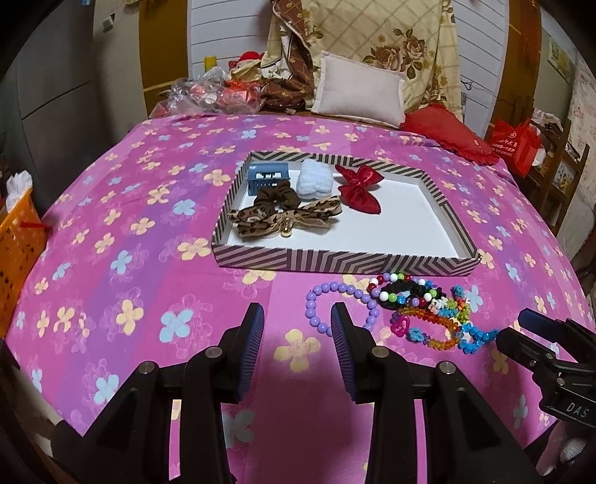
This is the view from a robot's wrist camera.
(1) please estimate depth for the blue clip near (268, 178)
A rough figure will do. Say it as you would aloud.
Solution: thirty-two centimetres
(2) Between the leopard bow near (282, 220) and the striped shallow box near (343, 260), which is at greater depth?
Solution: the leopard bow
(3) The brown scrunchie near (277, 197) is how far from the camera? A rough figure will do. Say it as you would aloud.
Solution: twenty-nine centimetres
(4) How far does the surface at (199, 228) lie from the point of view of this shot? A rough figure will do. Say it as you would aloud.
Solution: twenty-nine centimetres
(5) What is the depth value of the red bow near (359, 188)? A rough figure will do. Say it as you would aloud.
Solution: thirty-four centimetres
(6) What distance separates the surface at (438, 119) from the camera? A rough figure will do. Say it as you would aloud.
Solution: sixty-seven centimetres
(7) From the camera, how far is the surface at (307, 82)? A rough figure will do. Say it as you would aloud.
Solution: seventy-eight centimetres
